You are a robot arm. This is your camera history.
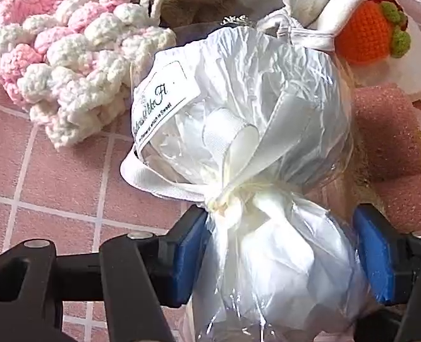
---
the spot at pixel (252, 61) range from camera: 142 mm.
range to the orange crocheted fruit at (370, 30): 263 mm.
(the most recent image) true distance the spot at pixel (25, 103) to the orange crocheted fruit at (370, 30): 199 mm.
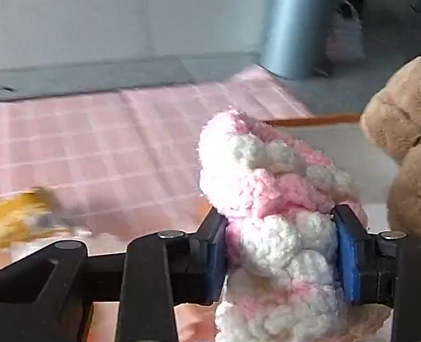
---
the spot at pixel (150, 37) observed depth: 1601 mm.
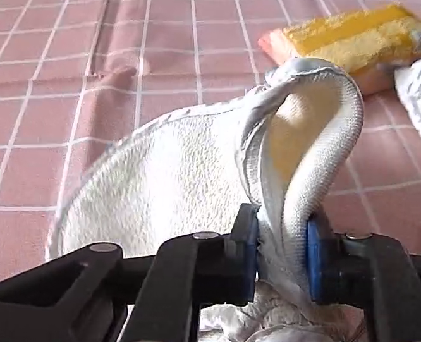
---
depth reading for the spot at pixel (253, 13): 374 mm.
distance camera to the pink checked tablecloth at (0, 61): 325 mm.
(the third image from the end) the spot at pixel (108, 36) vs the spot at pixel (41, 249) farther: The spot at pixel (108, 36).
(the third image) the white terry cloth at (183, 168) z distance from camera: 169 mm.
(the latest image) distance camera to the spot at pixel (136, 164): 176 mm.
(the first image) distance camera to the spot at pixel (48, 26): 211 mm.
